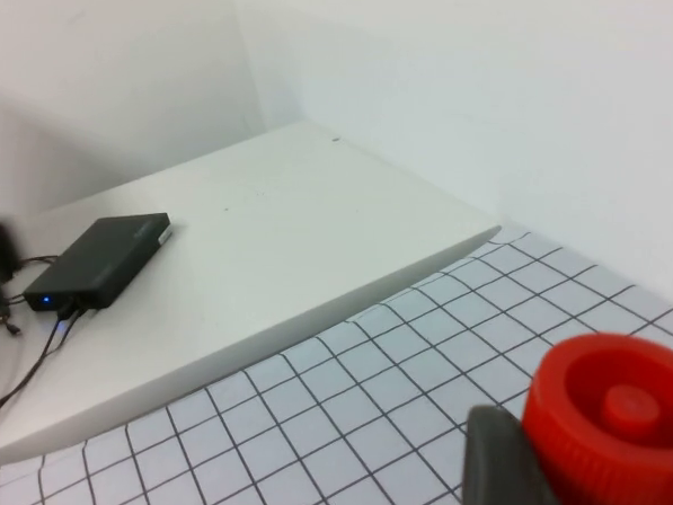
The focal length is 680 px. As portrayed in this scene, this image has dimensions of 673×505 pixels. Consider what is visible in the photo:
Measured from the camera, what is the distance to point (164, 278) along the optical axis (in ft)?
2.61

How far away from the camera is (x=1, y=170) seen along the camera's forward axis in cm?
113.7

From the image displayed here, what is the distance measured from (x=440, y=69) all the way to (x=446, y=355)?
1.021 feet

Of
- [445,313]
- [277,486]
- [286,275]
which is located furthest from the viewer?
[286,275]

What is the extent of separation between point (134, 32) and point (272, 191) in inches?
16.57

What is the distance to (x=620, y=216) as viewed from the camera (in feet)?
1.86

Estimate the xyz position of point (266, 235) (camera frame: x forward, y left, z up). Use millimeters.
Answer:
(837, 86, 22)

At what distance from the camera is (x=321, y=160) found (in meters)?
1.00

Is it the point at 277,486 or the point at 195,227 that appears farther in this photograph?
the point at 195,227

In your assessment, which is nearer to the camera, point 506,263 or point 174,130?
point 506,263

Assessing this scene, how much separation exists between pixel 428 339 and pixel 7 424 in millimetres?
398

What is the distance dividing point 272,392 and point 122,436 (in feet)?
0.44

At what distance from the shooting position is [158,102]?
1202mm

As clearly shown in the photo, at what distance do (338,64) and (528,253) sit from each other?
0.41 metres

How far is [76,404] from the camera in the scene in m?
0.63

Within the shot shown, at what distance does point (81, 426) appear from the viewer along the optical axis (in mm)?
626

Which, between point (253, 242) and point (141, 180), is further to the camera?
point (141, 180)

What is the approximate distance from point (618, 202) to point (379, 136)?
404 millimetres

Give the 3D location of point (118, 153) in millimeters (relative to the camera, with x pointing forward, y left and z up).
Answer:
(1208, 386, 175)

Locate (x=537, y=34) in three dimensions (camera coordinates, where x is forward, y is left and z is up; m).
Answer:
(0.570, -0.164, 0.179)

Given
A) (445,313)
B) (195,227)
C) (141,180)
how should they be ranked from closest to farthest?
(445,313) → (195,227) → (141,180)

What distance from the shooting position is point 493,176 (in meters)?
0.71

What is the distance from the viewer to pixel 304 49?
1.01 metres
